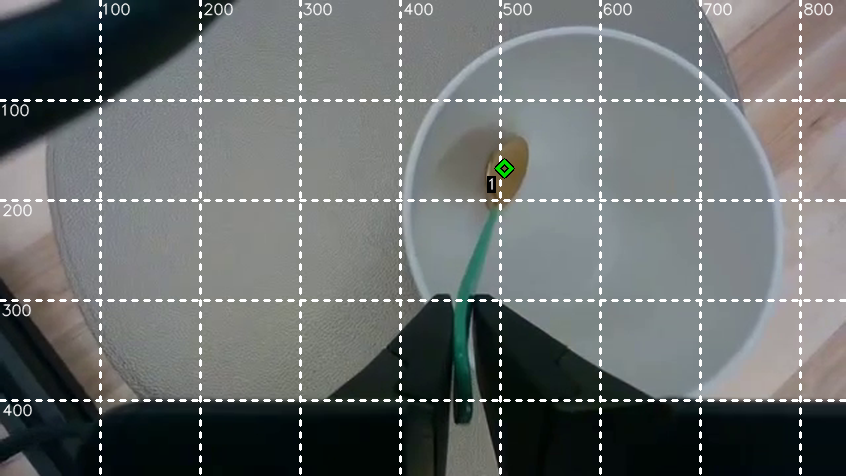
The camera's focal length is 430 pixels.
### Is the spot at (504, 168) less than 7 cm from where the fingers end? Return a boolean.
False

